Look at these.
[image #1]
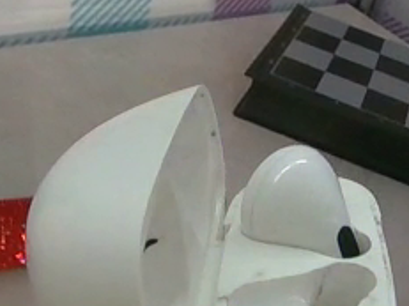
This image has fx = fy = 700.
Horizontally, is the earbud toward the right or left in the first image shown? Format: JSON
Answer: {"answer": "right"}
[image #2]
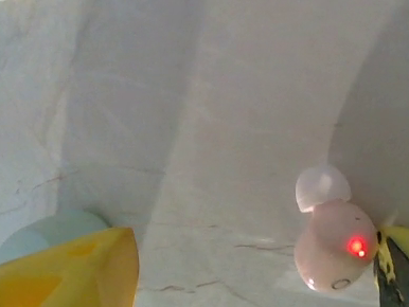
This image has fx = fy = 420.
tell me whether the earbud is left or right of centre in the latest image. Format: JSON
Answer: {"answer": "right"}
